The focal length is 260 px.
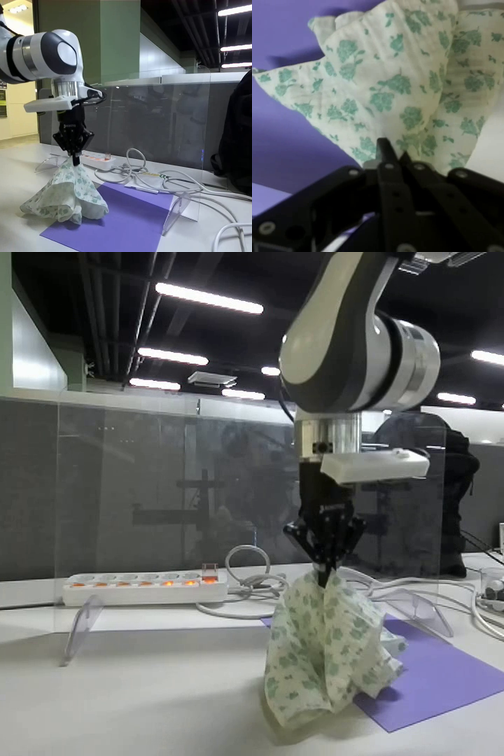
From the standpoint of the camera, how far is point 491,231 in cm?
8.1

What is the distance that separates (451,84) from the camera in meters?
0.24

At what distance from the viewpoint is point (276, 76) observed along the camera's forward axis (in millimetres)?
247

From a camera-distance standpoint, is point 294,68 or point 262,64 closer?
point 294,68

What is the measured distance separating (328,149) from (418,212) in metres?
0.21

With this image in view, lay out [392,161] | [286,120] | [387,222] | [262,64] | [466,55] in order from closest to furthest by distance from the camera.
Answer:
[387,222], [392,161], [466,55], [262,64], [286,120]

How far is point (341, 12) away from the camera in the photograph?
254 millimetres

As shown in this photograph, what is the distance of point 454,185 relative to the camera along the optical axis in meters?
0.12

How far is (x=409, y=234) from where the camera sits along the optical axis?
7.6cm

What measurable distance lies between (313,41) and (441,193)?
0.22 metres

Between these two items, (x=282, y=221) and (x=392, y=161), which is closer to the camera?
(x=282, y=221)

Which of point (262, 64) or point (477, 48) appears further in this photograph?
point (262, 64)

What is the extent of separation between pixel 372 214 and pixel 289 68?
17.8 centimetres

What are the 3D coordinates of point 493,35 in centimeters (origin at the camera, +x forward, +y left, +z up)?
(24.9, -10.3, 8.2)

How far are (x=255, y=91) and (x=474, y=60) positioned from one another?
228 mm

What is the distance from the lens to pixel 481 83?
242mm

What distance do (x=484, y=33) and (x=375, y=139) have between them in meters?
0.15

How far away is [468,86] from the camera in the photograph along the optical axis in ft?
0.79

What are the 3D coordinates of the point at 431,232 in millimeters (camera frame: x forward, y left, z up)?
(90, -18, -36)

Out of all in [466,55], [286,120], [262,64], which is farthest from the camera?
[286,120]

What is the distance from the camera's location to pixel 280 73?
0.810ft

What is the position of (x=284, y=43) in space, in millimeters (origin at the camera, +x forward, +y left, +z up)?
(260, 98, 87)

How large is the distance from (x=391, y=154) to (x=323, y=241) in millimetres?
62
